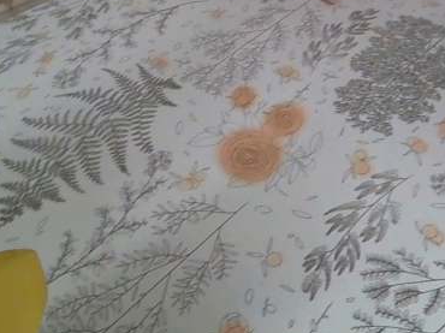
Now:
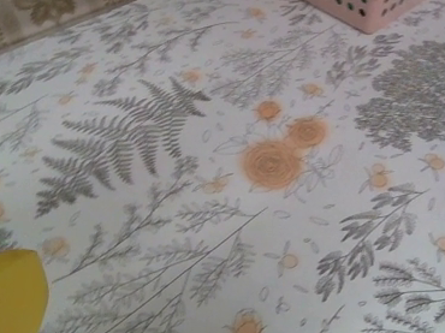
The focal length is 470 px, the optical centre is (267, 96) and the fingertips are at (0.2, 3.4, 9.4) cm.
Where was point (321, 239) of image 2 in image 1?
[306, 234]
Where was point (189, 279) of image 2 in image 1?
[169, 285]
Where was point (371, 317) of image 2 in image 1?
[360, 314]
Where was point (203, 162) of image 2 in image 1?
[177, 157]
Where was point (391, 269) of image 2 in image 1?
[378, 262]
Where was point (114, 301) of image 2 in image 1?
[90, 314]
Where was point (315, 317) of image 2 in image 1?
[303, 318]
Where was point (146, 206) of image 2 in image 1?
[118, 208]
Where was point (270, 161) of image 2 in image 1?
[247, 152]
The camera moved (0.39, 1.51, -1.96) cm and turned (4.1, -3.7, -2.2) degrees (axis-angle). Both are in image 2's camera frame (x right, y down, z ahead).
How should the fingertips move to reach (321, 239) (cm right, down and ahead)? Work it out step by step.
Match in image 1: (306, 234)
Lens distortion: small
With the camera's turn undone = (306, 234) rotated by (-4.1, 3.7, 2.2) degrees = (332, 275)
Disparity in y = 275 - 239 = 36 px
Pixels from centre = 275 - 96 = 179 px
Depth = (focal length · move down - pixels from centre · move ahead) / disparity = (470 · 1.51 - 179 · (-1.96)) / 36 = (709.7 - (-350.84)) / 36 = 1060.54 / 36 = 29.5 cm
Right of the camera = (x - centre x) · depth / focal length = (321 - 267) · 29.5 / 470 = 3.4 cm
Down from the camera = (y - centre y) · depth / focal length = (239 - 96) · 29.5 / 470 = 9.0 cm
Offset = (right, down, depth) - fingertips = (3.4, 9.0, 29.5) - (0.2, 3.4, 9.4) = (3.2, 5.6, 20.1) cm
Is that point where the fingertips would close? no
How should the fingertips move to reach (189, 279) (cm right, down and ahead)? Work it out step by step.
Match in image 1: (169, 285)
Lens distortion: small
With the camera's turn undone = (169, 285) rotated by (-4.1, 3.7, 2.2) degrees = (190, 319)
Disparity in y = 319 - 279 = 40 px
Pixels from centre = 319 - 96 = 223 px
Depth = (focal length · move down - pixels from centre · move ahead) / disparity = (470 · 1.51 - 223 · (-1.96)) / 40 = (709.7 - (-437.08)) / 40 = 1146.78 / 40 = 28.7 cm
Right of the camera = (x - centre x) · depth / focal length = (189 - 267) · 28.7 / 470 = -4.8 cm
Down from the camera = (y - centre y) · depth / focal length = (279 - 96) · 28.7 / 470 = 11.2 cm
Offset = (right, down, depth) - fingertips = (-4.8, 11.2, 28.7) - (0.2, 3.4, 9.4) = (-5.0, 7.8, 19.3) cm
Is that point where the fingertips would close? no
